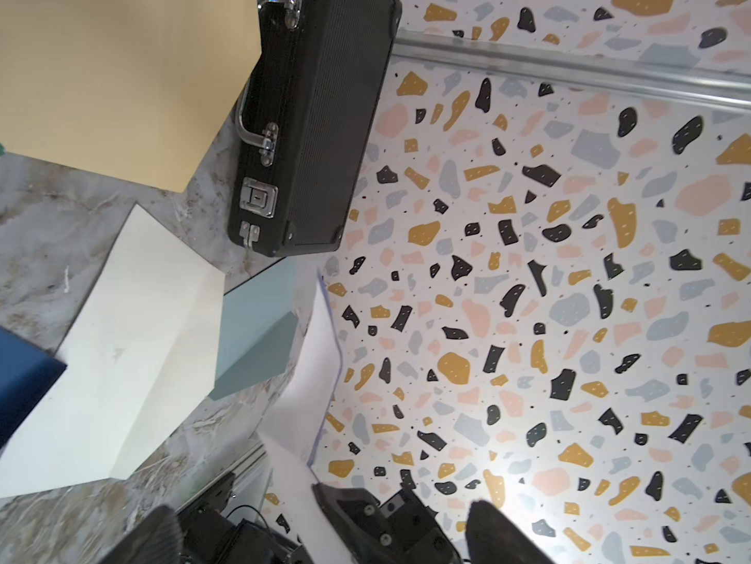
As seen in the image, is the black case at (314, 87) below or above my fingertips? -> above
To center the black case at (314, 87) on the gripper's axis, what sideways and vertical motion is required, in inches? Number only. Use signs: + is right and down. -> [-0.3, -4.9]
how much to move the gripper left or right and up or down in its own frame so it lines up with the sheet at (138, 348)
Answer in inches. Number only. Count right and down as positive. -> [-6.5, 2.8]
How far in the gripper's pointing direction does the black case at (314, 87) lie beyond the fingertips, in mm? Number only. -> 300
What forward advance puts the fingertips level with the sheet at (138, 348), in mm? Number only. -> 207
